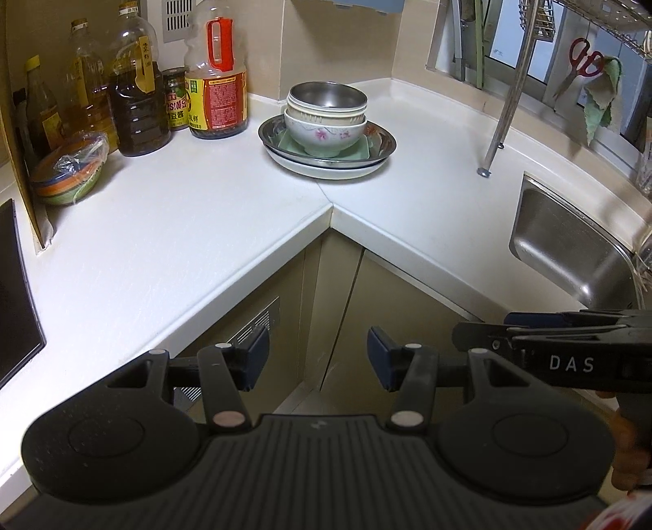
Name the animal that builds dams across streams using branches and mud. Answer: The beaver
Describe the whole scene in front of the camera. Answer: A white kitchen counter runs around a corner, with a stack of bowls and dishes set near the wall. Bottles and a jar stand at the left, and a metal sink and a window with a rack are on the right. Black gripper jaws fill the bottom of the view.
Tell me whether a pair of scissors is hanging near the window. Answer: Yes, it is.
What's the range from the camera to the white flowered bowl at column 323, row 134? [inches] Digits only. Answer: 15.3
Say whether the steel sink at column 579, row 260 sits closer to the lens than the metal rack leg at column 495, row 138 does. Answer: no
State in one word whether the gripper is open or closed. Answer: Open
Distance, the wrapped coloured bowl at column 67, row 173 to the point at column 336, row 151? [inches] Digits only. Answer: 15.7
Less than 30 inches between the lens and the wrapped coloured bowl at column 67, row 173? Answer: yes
